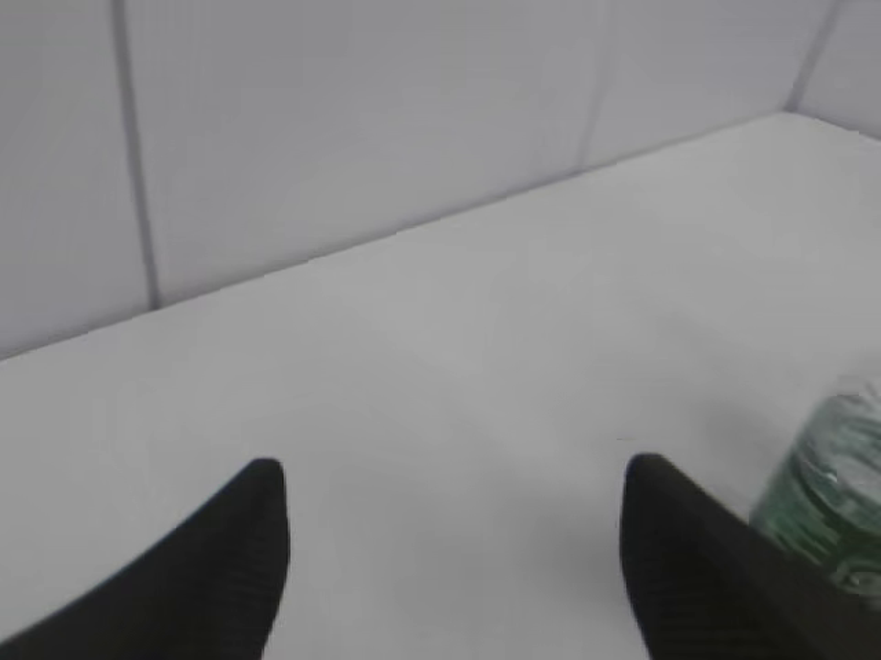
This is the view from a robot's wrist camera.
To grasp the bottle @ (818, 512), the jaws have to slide right.
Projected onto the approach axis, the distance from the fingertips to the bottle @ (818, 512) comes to 0.102 m.
